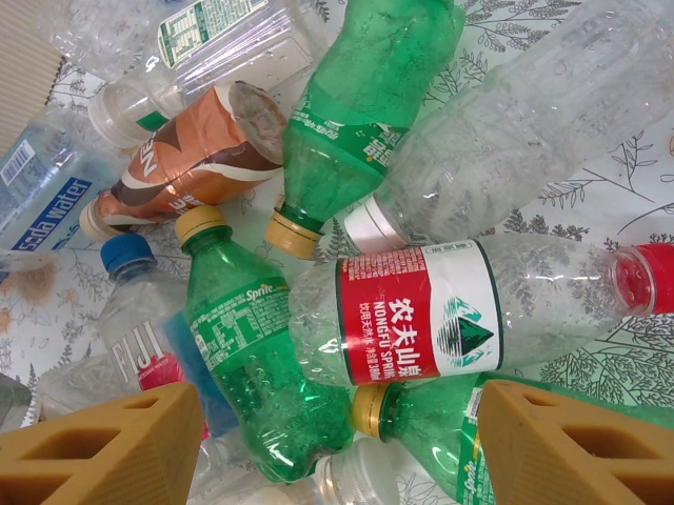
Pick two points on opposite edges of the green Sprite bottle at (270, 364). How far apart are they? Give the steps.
Real span ≈ 15.4 cm
Endpoints: (194, 209), (316, 457)
Span in the image = √((316 − 194)² + (457 − 209)²) = 276 px
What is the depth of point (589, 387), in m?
0.21
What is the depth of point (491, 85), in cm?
18.3
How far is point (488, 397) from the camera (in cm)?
9.0
